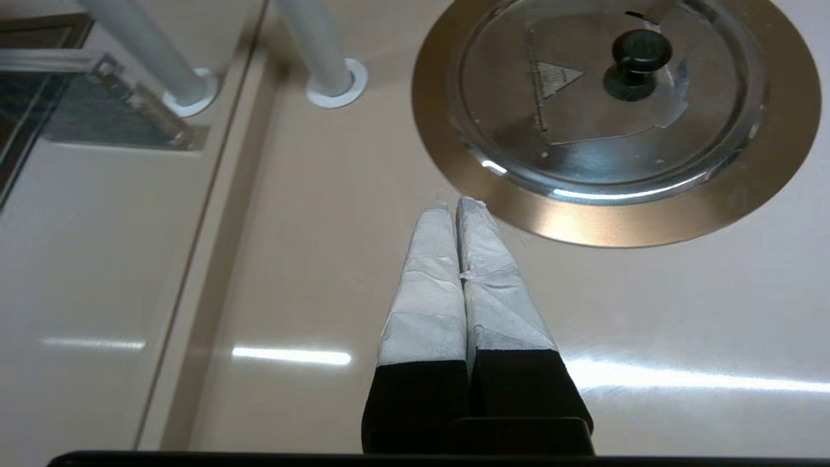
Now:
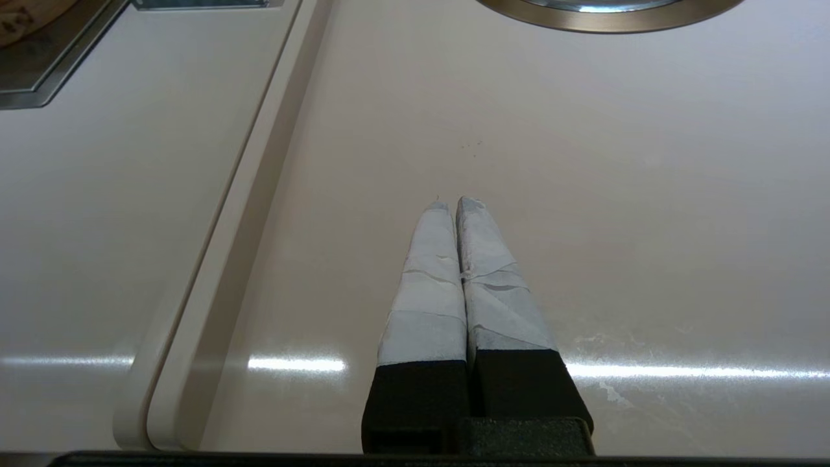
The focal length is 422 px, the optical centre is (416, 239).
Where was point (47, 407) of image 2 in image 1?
out of view
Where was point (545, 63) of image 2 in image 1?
hidden
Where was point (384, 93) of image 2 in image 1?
[306, 338]
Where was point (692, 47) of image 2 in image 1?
[690, 288]
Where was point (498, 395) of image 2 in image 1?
on the gripper
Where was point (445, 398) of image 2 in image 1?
on the gripper
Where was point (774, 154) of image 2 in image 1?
out of view
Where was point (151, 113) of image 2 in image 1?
[58, 335]
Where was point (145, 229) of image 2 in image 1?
out of view
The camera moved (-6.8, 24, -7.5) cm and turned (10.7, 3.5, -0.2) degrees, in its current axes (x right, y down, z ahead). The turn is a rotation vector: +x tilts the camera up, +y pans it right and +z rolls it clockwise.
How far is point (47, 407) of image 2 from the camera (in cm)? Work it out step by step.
Same point in image 1: out of view, so can't triangulate
Depth ≈ 22.2 cm
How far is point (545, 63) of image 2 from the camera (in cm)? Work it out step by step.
Same point in image 1: hidden, so can't triangulate
Depth ≈ 35.0 cm
